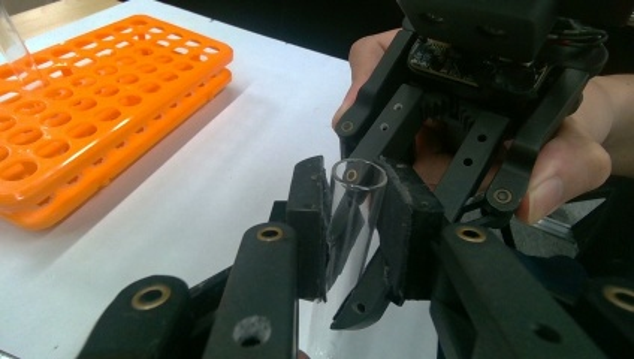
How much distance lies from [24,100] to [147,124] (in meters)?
0.080

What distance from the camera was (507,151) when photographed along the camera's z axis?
10.6 centimetres

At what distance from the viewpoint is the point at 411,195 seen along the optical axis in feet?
0.266

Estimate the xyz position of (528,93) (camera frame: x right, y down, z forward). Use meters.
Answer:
(0.069, -0.028, 0.105)

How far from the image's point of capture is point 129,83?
28.3 cm

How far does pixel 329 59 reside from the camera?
0.461 m

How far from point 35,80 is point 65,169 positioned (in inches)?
4.16

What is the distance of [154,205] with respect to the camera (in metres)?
0.252

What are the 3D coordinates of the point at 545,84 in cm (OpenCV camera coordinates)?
(7.7, -3.2, 10.9)

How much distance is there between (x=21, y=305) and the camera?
7.47 inches

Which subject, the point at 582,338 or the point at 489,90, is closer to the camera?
the point at 582,338

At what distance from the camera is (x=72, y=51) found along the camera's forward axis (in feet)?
0.954

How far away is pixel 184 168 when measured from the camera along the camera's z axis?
0.283 metres

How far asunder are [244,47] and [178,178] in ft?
0.822

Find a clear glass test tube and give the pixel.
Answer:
[356, 217]

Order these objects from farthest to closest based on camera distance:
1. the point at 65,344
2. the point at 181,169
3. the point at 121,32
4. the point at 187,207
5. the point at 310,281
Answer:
the point at 121,32
the point at 181,169
the point at 187,207
the point at 65,344
the point at 310,281

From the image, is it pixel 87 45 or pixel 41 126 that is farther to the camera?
pixel 87 45

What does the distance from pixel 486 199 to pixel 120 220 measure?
0.791 ft
